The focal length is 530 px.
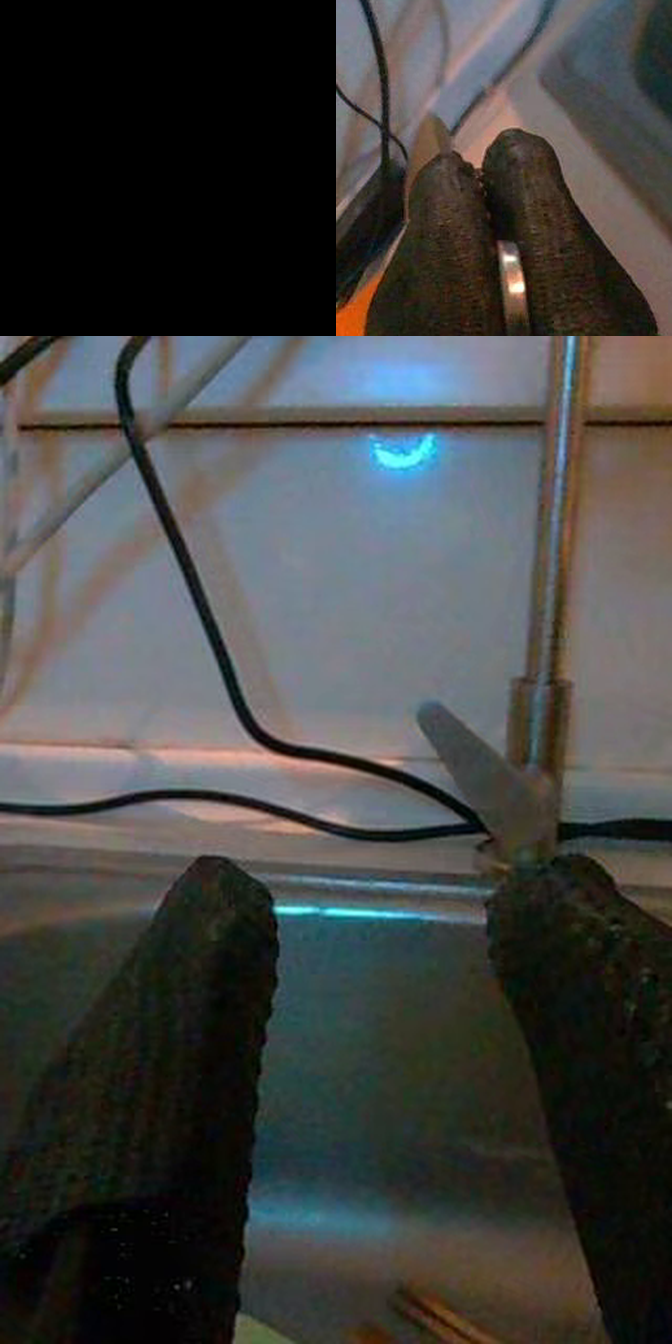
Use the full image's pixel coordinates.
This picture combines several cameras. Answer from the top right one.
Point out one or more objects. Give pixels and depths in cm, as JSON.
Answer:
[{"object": "thin metal utensil handle", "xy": [511, 297], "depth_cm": 6.6}]

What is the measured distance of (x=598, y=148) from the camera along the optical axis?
293 millimetres

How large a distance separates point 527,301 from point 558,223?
0.037 ft

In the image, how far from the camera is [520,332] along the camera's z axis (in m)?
0.064

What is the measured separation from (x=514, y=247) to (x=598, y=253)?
11 mm

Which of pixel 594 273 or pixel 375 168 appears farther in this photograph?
pixel 375 168

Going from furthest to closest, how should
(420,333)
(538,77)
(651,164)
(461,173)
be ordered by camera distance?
(538,77) → (651,164) → (461,173) → (420,333)

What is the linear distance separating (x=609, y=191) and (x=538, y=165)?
189 mm

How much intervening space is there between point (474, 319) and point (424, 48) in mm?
412

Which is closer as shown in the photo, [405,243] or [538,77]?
[405,243]

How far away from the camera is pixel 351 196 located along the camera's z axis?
0.486m

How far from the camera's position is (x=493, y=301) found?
0.064 m

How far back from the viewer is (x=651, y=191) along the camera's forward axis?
0.242 meters

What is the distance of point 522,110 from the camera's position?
39.1cm

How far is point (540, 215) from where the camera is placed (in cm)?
7.3

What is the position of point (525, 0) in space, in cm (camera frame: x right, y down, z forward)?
(1.8, -14.2, 44.6)

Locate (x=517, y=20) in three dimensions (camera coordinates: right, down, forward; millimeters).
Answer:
(11, -126, 450)

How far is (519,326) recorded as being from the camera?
6.4 cm
